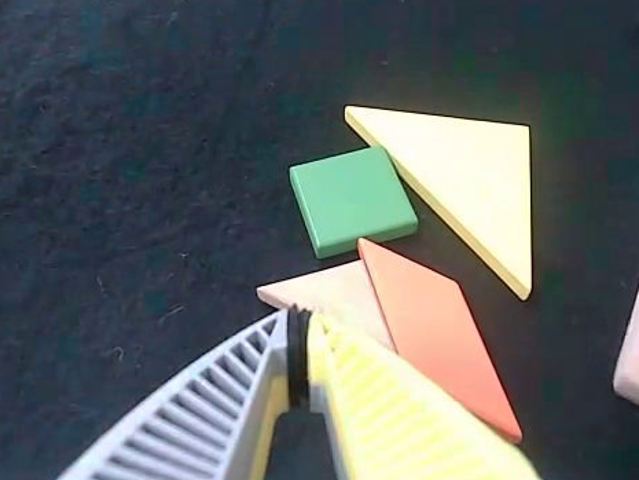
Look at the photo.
what is distance of pixel (506, 179) to the camera
(1) 206 millimeters
(2) 128 millimeters
1

Depth of the pale triangle seen at (323, 295) from the viewer?
(1) 189 millimeters
(2) 303 millimeters
1

is pixel (630, 39) more distant from the lens than the orange parallelogram seen at (441, 336)
(1) Yes
(2) No
1

Depth of pixel (410, 271) from the viewer?
(1) 131 millimeters
(2) 190 millimeters
2

depth check: pixel (525, 222) vs pixel (39, 6), which is farther
(1) pixel (525, 222)
(2) pixel (39, 6)
2

